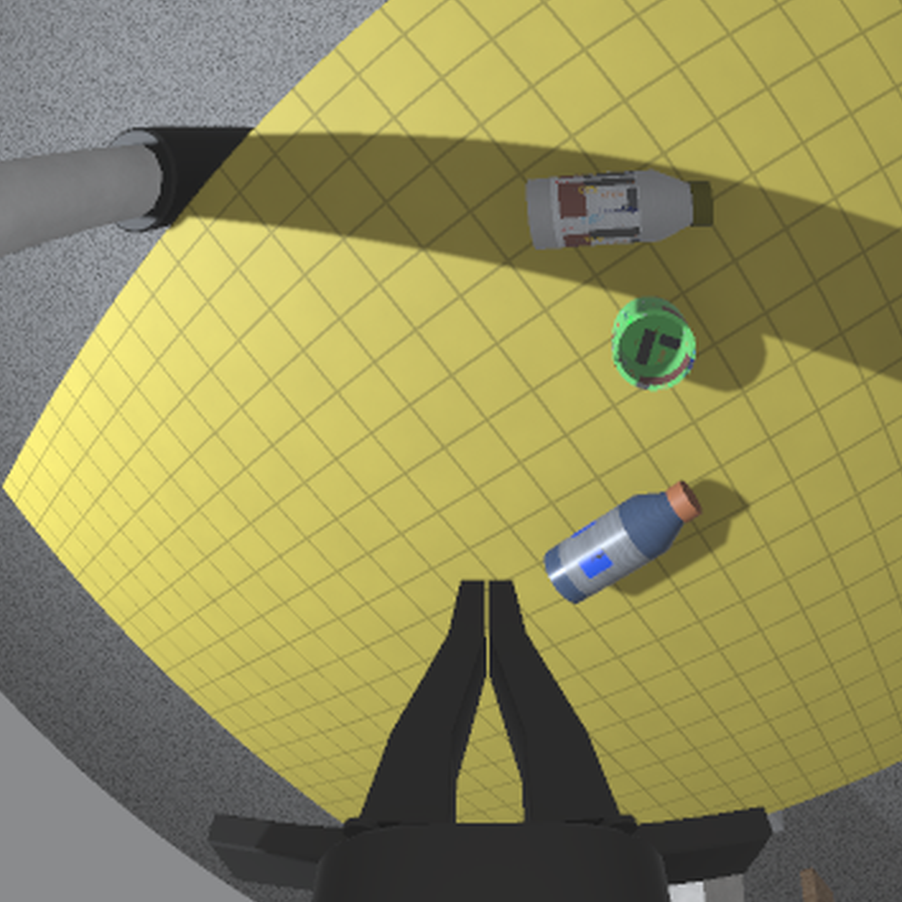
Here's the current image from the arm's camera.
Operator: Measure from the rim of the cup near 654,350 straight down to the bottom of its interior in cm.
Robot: 4.0
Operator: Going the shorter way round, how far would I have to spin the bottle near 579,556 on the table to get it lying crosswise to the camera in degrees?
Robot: 44
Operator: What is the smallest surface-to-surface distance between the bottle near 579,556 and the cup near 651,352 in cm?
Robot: 8.2
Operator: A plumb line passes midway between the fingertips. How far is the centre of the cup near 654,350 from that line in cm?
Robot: 6.0
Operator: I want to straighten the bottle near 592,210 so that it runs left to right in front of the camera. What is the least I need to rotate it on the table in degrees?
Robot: 9
